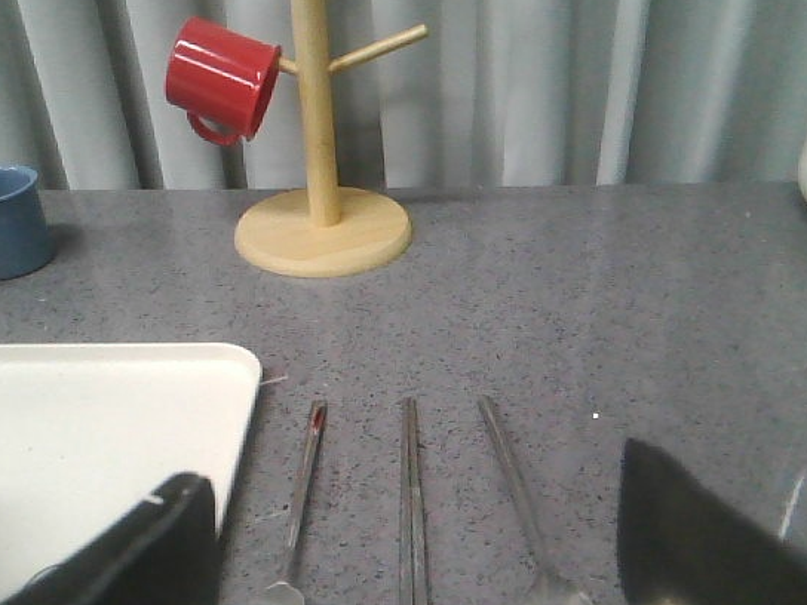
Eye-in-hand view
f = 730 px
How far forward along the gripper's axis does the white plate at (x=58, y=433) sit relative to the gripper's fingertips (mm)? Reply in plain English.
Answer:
269 millimeters.
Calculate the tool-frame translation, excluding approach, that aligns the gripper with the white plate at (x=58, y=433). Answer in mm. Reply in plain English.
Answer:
Go 203 millimeters to the left and 137 millimeters down.
